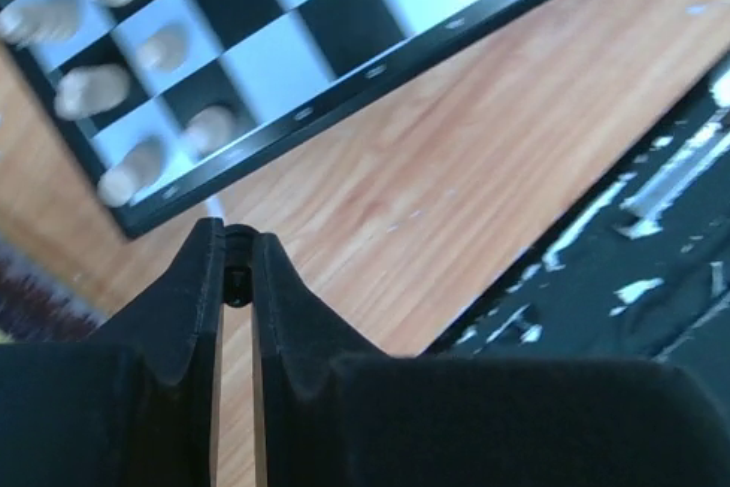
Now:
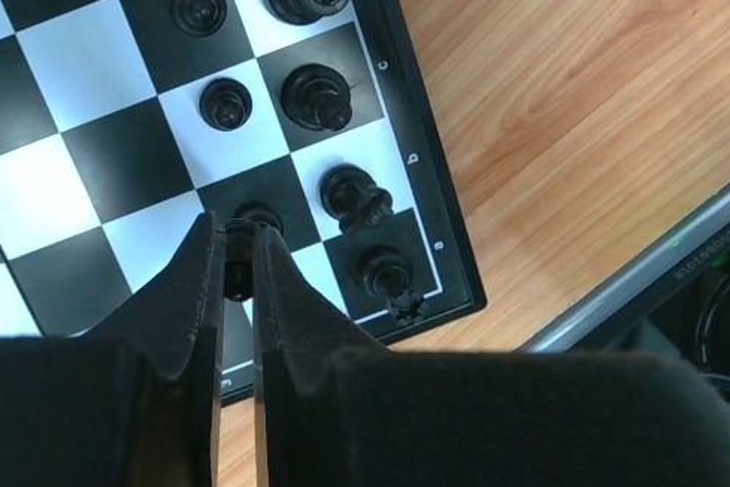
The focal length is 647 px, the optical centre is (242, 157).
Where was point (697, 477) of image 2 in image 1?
on the gripper
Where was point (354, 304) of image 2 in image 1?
out of view
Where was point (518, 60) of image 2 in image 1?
out of view
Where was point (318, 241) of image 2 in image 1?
out of view
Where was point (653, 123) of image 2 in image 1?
out of view
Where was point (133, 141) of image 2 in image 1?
out of view
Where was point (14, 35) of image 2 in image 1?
out of view
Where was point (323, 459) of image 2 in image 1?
on the gripper
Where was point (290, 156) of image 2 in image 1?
out of view
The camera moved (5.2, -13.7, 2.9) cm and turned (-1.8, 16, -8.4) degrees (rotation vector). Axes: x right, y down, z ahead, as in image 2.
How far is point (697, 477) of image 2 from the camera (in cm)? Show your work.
Match in image 1: it moves with the camera, so can't triangulate
Depth by eye ~ 3.0 cm
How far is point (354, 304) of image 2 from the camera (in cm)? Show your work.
Match in image 1: out of view, so can't triangulate
Depth by eye ~ 21.6 cm
